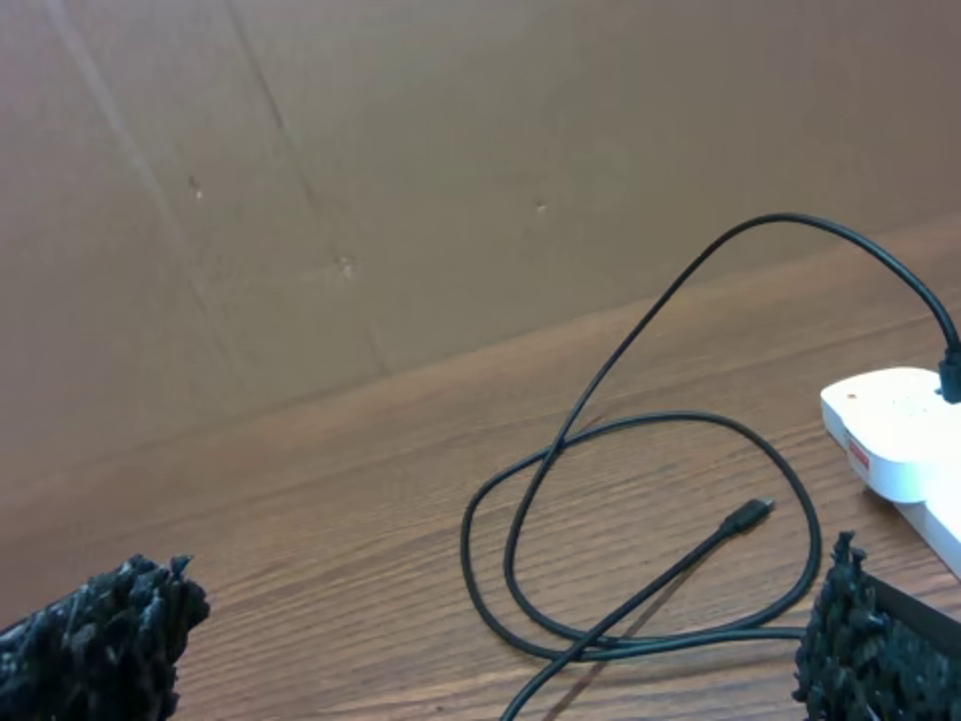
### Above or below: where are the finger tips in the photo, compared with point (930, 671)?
In the photo, the finger tips are above point (930, 671).

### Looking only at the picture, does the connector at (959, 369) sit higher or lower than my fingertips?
In the picture, the connector at (959, 369) appears higher than the fingertips.

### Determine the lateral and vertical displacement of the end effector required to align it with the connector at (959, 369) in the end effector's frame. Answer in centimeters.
The gripper should go 19.5 cm right and 4.8 cm down.

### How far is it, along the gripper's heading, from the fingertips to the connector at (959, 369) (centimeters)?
Around 17.9 cm forward.

